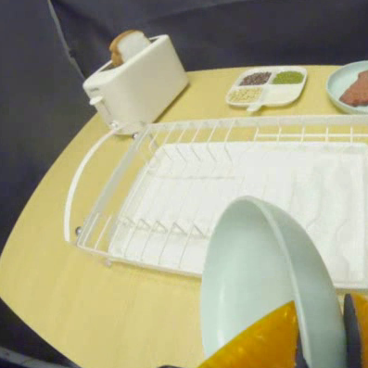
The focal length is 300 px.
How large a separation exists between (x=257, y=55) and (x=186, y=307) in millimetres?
690

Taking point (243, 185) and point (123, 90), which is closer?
point (243, 185)

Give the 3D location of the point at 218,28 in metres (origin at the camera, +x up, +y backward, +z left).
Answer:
(0.461, -0.692, -0.042)

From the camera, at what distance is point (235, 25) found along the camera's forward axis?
26.14 inches

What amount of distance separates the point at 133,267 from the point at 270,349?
333mm

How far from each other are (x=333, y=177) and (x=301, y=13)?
0.503 meters

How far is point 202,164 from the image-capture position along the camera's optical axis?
466 millimetres

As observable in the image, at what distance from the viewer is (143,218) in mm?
443

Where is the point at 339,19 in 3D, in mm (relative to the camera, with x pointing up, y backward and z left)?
(446, -525, -306)

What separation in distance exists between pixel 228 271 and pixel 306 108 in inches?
15.54

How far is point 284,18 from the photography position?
59.2 centimetres

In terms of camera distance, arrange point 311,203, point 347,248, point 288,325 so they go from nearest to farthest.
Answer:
point 288,325 → point 347,248 → point 311,203

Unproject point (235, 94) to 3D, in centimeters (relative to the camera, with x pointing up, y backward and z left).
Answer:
(21.3, -59.7, -9.5)

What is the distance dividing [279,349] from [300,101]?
523mm

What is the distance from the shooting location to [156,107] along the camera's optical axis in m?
0.613

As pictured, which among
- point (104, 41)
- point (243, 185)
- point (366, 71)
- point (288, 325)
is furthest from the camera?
point (104, 41)

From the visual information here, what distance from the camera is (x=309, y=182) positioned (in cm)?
35.8

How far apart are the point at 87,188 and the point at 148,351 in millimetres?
357

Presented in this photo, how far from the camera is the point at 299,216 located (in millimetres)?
334

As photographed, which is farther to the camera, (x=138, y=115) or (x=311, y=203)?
(x=138, y=115)

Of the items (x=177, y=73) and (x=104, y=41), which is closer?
(x=177, y=73)

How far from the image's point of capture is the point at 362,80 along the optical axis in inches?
18.52

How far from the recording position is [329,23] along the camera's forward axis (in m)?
0.546
